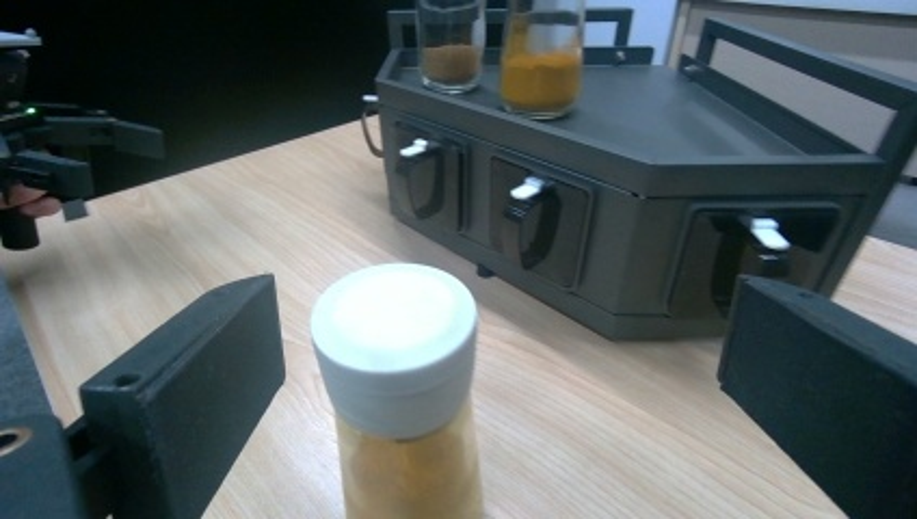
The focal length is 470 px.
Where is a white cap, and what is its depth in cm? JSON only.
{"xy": [396, 314], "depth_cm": 16.4}
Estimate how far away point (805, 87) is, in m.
1.260
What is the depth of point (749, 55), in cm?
131.9
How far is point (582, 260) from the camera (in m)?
0.318
